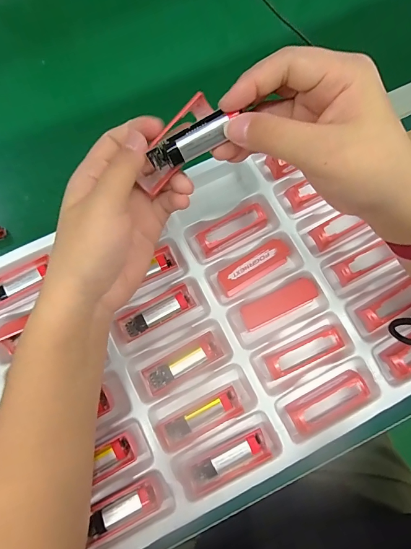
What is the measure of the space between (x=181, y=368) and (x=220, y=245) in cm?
13.4

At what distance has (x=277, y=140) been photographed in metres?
0.217

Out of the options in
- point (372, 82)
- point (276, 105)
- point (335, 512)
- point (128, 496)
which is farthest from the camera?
point (335, 512)

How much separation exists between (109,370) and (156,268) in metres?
0.113

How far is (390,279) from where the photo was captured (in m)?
0.364

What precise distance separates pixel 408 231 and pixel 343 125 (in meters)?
0.091

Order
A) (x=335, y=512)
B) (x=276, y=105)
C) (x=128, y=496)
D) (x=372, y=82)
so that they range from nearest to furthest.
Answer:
(x=372, y=82) < (x=276, y=105) < (x=128, y=496) < (x=335, y=512)

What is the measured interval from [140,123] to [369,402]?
32.5cm

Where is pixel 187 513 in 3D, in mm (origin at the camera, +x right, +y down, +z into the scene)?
(-16, 211, 319)

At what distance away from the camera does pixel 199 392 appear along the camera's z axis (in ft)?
1.216

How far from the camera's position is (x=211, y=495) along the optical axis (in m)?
0.326

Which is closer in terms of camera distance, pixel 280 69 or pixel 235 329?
pixel 280 69

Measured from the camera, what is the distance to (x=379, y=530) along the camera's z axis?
31.9 centimetres

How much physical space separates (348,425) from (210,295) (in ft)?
0.601

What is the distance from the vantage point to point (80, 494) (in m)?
0.287

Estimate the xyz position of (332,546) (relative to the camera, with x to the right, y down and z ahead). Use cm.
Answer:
(11.8, 25.3, 33.6)

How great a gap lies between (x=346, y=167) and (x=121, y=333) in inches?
10.28

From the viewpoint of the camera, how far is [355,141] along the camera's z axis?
0.208 metres

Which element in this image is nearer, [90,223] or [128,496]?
[90,223]

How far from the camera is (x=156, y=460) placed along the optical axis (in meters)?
0.333

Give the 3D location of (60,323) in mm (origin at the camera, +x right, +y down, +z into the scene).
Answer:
(-95, 32, 238)

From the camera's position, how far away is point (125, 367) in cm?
35.5

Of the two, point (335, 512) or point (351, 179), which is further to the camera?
point (335, 512)
